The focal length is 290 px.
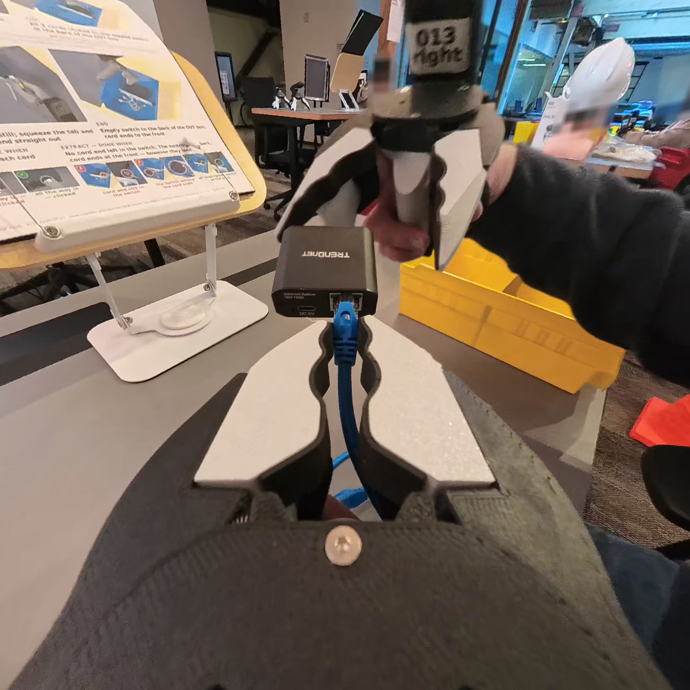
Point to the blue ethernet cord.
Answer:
(345, 392)

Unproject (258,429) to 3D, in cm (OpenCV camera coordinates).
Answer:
(-2.2, 2.2, 7.4)

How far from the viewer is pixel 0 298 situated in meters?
1.500

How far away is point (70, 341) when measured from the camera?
415 millimetres

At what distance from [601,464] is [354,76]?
2933 mm

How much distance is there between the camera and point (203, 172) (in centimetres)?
37.5

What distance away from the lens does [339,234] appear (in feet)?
0.533

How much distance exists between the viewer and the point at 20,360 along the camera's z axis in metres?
0.385

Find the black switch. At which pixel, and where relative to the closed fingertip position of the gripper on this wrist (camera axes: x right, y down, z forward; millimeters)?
[325, 261], offset (-11, -33, 7)

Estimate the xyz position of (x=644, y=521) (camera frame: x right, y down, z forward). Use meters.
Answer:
(0.933, 0.549, 0.900)

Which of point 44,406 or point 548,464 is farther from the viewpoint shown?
point 44,406

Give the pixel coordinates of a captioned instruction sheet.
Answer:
(112, 130)

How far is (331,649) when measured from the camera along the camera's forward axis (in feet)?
0.127

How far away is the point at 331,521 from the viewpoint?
0.053 metres

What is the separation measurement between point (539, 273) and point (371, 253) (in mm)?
212

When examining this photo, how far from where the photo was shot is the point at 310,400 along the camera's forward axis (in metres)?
0.083

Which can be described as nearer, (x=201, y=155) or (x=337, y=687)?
(x=337, y=687)

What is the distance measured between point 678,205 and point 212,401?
352mm

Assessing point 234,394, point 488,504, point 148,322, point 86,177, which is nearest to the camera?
point 488,504

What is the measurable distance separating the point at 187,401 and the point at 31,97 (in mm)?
345
